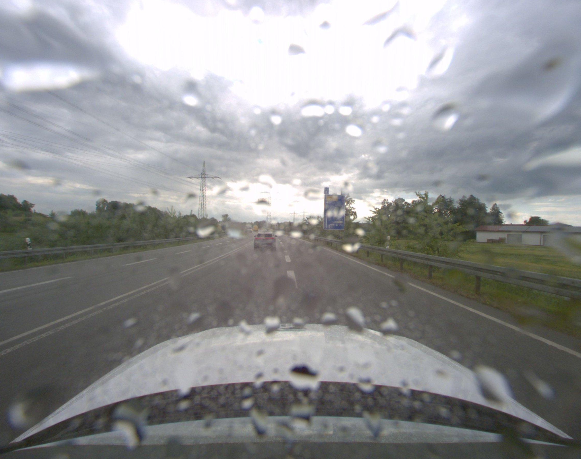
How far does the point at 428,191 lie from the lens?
19538mm

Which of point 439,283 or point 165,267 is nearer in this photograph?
point 439,283

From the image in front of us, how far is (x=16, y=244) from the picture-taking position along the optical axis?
6126mm

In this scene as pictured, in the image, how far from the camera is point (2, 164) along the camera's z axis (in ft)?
19.1

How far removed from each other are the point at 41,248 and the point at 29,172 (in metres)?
2.05

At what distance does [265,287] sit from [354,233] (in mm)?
32600

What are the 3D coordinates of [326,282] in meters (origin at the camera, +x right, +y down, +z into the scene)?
(1.06, 1.53, 7.38)

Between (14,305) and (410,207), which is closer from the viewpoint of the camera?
(14,305)

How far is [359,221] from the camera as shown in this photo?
38612mm

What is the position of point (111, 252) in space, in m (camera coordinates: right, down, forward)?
(-12.87, 1.66, 17.56)

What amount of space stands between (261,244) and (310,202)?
16.4 m

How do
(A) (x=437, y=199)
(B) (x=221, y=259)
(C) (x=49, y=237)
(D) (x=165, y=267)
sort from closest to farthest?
(C) (x=49, y=237), (D) (x=165, y=267), (B) (x=221, y=259), (A) (x=437, y=199)

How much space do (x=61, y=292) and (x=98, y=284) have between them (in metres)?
0.95

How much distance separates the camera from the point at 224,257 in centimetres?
1491

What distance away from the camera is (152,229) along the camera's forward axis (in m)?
30.9

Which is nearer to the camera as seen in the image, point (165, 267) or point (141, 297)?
point (141, 297)

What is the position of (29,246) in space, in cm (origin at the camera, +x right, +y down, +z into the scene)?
(-697, 45, 647)

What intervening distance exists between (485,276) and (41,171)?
1172 centimetres

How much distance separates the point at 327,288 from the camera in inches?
262

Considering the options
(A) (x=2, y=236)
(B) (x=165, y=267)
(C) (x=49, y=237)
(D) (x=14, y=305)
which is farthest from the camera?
(B) (x=165, y=267)

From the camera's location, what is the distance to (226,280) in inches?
302

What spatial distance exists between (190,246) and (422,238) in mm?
22299

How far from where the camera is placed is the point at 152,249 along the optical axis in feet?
71.9
